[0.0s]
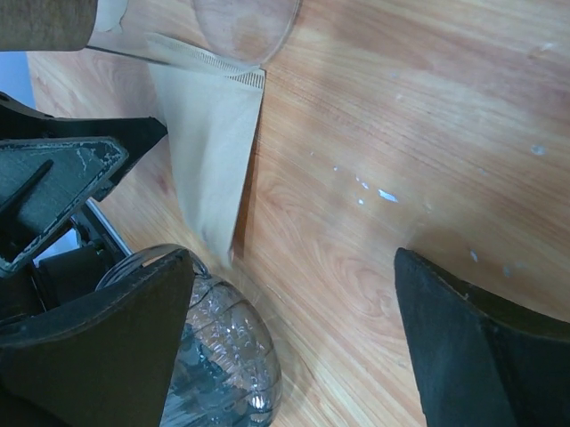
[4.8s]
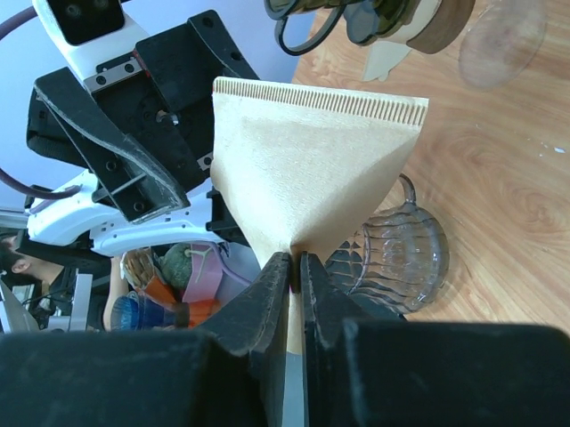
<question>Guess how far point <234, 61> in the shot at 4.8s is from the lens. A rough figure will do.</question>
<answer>25 cm</answer>
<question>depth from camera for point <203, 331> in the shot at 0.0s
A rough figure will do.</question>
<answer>21 cm</answer>
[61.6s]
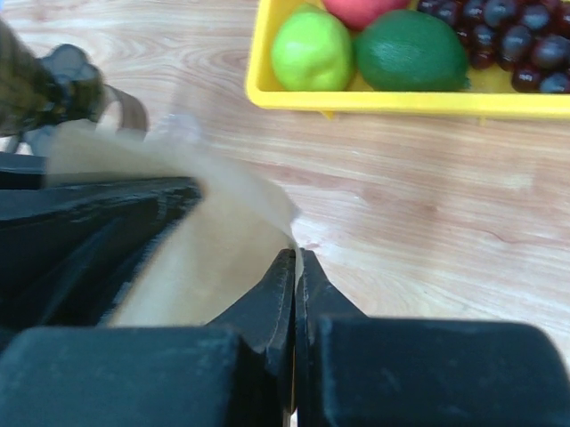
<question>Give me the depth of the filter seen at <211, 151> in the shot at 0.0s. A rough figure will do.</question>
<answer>23 cm</answer>
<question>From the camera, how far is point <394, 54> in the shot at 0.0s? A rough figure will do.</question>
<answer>13 cm</answer>
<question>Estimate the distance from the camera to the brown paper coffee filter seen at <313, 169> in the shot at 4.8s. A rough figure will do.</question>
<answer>15 cm</answer>
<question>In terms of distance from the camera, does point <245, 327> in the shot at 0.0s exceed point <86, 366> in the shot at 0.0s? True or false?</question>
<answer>True</answer>
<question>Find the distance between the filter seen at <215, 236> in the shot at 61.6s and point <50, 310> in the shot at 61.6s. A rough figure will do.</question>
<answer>7 cm</answer>
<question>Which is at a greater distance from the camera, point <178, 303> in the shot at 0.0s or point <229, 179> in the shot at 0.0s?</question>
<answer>Point <229, 179> in the shot at 0.0s</answer>
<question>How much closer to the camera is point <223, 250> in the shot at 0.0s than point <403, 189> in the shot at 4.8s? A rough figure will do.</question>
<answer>17 cm</answer>
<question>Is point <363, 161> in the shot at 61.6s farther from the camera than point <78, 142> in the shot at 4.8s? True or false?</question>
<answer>True</answer>
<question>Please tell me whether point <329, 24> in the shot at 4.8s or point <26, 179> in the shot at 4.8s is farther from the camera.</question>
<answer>Point <26, 179> in the shot at 4.8s</answer>
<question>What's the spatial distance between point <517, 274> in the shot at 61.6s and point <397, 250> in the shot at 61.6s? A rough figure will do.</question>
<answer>9 cm</answer>
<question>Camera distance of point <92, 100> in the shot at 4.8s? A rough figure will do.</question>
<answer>23 cm</answer>
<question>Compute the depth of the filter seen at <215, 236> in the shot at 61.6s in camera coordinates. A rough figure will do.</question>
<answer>17 cm</answer>
